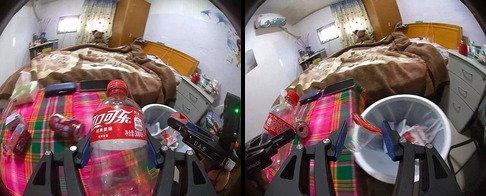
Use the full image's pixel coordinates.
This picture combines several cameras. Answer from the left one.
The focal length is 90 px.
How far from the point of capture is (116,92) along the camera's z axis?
0.416 feet

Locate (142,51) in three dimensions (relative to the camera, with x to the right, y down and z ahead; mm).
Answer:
(391, -941, 1370)

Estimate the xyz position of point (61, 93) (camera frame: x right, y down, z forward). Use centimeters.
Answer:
(-22.7, -4.8, 30.9)

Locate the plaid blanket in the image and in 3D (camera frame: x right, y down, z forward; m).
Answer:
(63, 105), at (-0.192, 0.000, 0.276)

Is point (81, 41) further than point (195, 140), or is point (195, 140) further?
point (81, 41)

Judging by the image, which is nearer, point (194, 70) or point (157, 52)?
point (194, 70)

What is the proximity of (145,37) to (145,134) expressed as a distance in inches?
86.95

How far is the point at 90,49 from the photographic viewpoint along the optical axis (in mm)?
1189

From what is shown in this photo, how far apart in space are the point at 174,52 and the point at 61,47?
2542 millimetres

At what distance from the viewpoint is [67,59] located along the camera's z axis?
804 mm

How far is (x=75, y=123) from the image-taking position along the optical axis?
0.185m

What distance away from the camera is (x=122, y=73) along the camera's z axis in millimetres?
649

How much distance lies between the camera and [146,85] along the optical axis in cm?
70.3

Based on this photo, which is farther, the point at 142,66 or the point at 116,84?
the point at 142,66

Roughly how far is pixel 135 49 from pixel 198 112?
134.5 centimetres

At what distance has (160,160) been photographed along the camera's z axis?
6.3cm

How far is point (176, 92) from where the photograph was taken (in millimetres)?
805

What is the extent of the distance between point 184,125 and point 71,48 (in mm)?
1617
